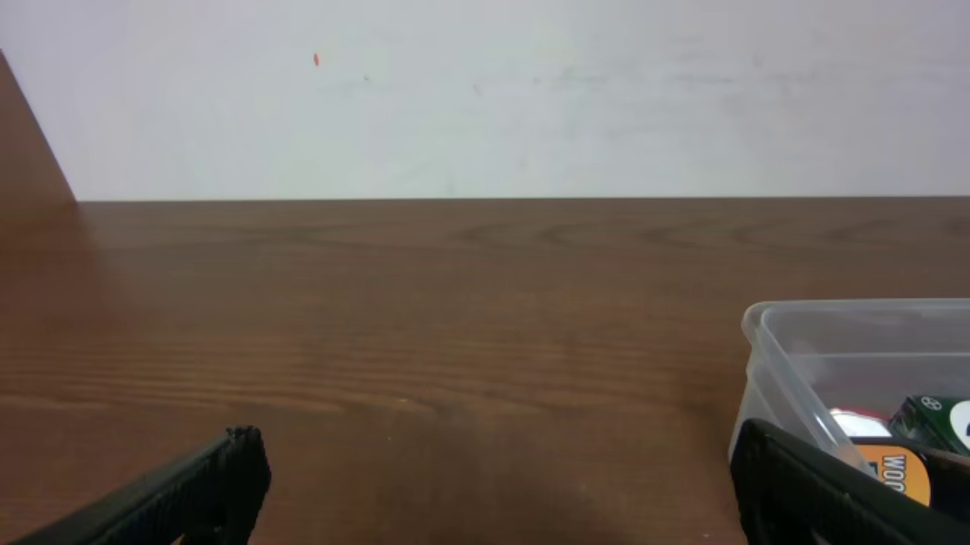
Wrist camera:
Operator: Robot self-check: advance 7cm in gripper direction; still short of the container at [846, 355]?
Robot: yes
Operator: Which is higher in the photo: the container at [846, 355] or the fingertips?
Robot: the container at [846, 355]
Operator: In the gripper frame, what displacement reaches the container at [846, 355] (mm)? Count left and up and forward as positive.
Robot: [-195, -84, 149]
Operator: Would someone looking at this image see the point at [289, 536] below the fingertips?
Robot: yes
